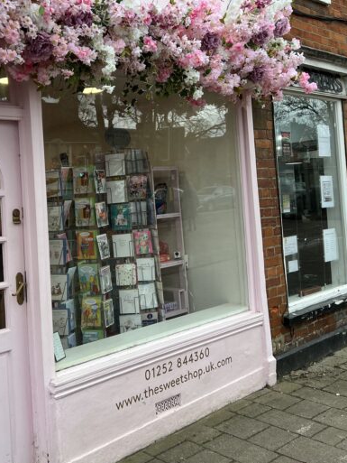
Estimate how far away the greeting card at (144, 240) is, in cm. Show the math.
Opposite edges: (141, 229), (144, 255)
Real size ≈ 23.7 cm
Size in pixels = √((144 - 141)² + (255 - 229)²) = 26 px
Focal length ≈ 530 px
Distance = focal length · real size / size in pixels = 530 · 23.7 / 26 = 483.1 cm
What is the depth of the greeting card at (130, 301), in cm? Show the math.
Opposite edges: (129, 289), (129, 314)
Real size ≈ 21.9 cm
Size in pixels = 314 - 289 = 25 px
Distance = focal length · real size / size in pixels = 530 · 21.9 / 25 = 464.3 cm
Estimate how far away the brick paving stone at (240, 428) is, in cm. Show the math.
Opposite edges: (219, 428), (267, 425)
Real size ≈ 36.9 cm
Size in pixels = √((267 - 219)² + (428 - 425)²) = 48 px
Distance = focal length · real size / size in pixels = 530 · 36.9 / 48 = 407.4 cm
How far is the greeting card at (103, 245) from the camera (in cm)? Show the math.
Opposite edges: (101, 234), (106, 259)
Real size ≈ 22.5 cm
Size in pixels = √((106 - 101)² + (259 - 234)²) = 25 px
Distance = focal length · real size / size in pixels = 530 · 22.5 / 25 = 477.0 cm
